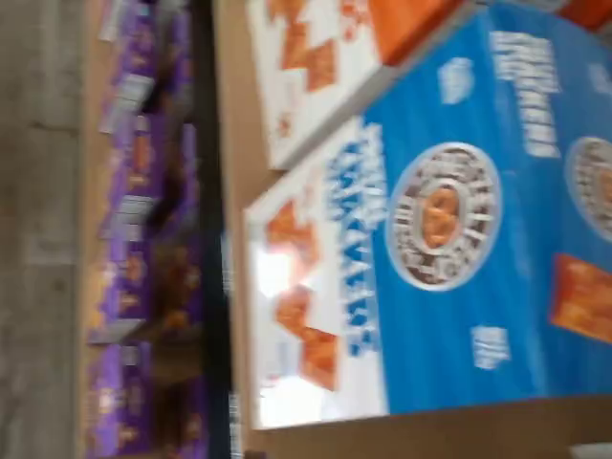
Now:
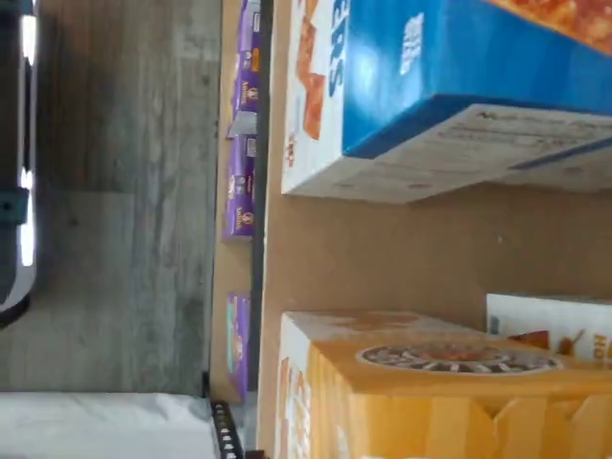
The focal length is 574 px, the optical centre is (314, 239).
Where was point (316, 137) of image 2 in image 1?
[330, 388]
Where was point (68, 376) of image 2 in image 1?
out of view
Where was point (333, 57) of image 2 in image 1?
[352, 324]
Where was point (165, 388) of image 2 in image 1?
out of view
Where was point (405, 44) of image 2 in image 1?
[479, 344]
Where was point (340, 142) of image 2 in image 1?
[386, 403]
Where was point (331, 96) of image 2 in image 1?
[355, 356]
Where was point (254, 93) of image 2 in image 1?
[130, 300]
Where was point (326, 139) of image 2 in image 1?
[354, 394]
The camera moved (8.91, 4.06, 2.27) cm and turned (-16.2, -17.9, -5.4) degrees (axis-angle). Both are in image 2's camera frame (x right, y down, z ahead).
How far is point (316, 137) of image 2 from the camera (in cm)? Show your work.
Match in image 1: (330, 388)
Lens distortion: small
Corrected for the turn = (330, 388) rotated by (16.2, 17.9, 5.4) degrees = (507, 235)
Parallax in x = 507 − 316 = 191 px
Pixels from centre = 507 − 314 = 193 px
Depth = (focal length × move right − pixels from centre × move ahead) / parallax = (574 × 8.91 − 193 × 2.27) / 191 = (5114.34 − 438.11) / 191 = 4676.23 / 191 = 24.5 cm
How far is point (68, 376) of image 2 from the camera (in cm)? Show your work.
Match in image 1: out of view, so can't triangulate
Estimated depth ≈ 97.6 cm
